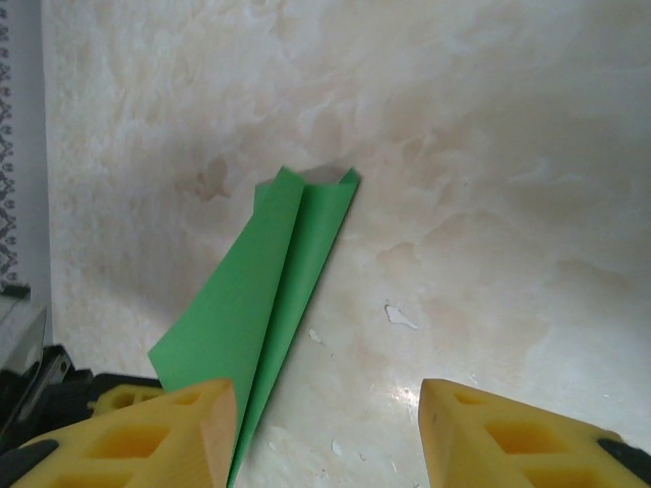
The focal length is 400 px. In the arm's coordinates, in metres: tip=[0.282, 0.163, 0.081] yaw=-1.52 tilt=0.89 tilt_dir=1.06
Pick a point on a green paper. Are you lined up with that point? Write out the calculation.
Green paper: at (236, 330)
Going straight down, the gripper lands at: (470, 343)
Error right in the image ~ -0.090 m
Error up in the image ~ -0.003 m
Image right, in the arm's axes = (cos(yaw), sin(yaw)) = (cos(-1.52), sin(-1.52)) = (0.051, -0.999)
Image up, in the arm's axes = (-sin(yaw), cos(yaw)) = (0.999, 0.051)
Move = error right * image right + error up * image up = -0.090 * (0.051, -0.999) + (-0.003) * (0.999, 0.051) = (-0.008, 0.090) m
Target = tip + move = (0.282, 0.163) + (-0.008, 0.090) = (0.274, 0.253) m
Distance to move = sqrt((-0.008)**2 + 0.090**2) = 0.090 m
Lined up (within 0.02 m)? 0.090 >= 0.02, so no
